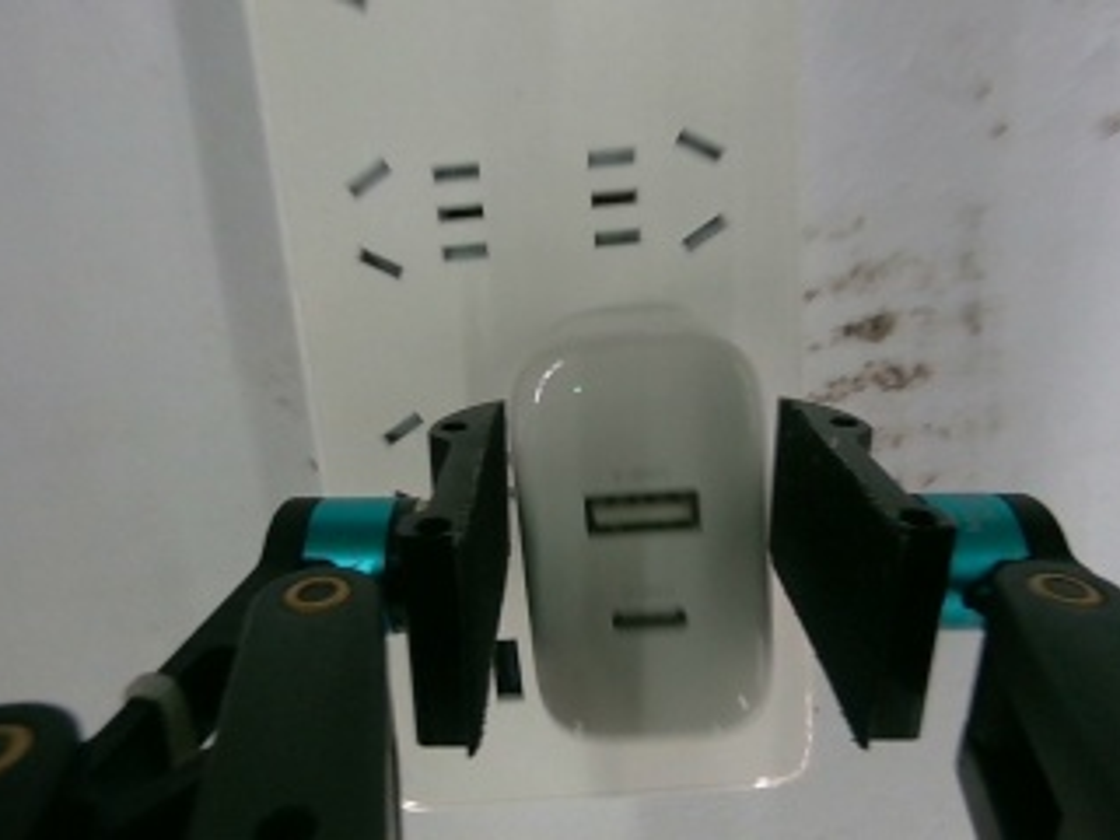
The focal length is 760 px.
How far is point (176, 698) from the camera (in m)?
0.062
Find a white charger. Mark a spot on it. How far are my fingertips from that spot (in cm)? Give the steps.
Where the fingertips would meet: at (622, 463), depth ≈ 11.2 cm
White charger: at (621, 652), depth ≈ 12.1 cm
Ahead = object depth − fingertip depth = 12.1 − 11.2 = 0.9 cm
Right of the fingertips ≈ 0.1 cm
Down from the fingertips ≈ 3.1 cm
Straight-line distance = √(ahead² + right² + down²) = √(0.9² + 0.1² + 3.1²) = 3.2 cm
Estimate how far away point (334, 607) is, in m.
0.066
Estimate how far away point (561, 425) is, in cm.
9.5
